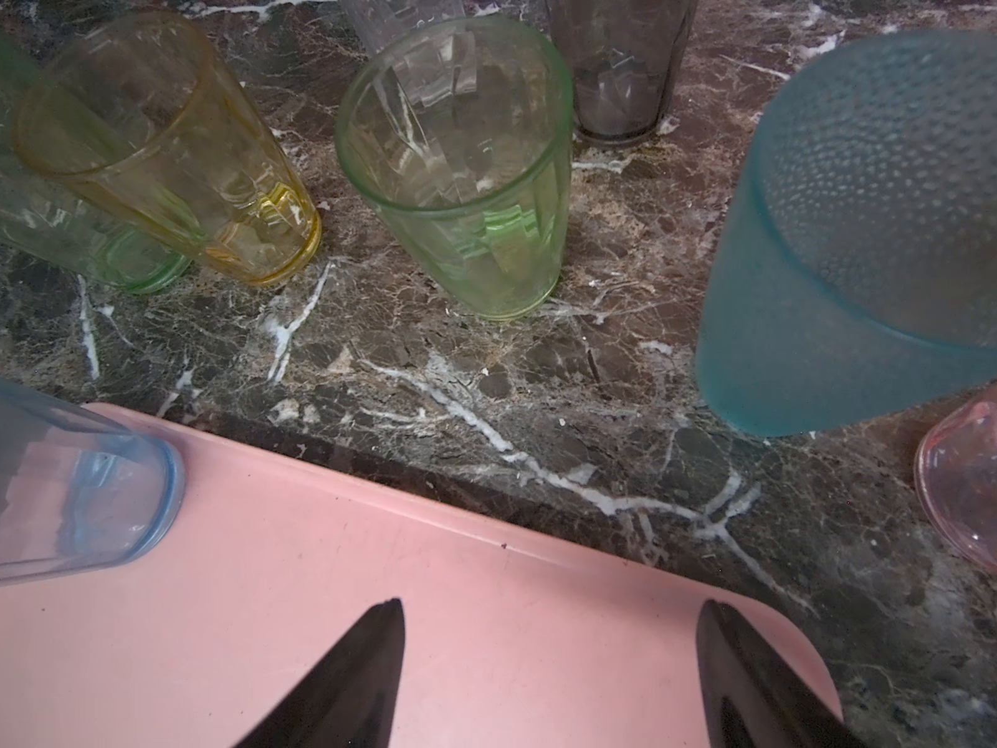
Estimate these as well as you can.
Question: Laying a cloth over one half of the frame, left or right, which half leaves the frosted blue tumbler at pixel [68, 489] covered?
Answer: Left.

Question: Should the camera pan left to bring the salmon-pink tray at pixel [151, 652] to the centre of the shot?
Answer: Yes.

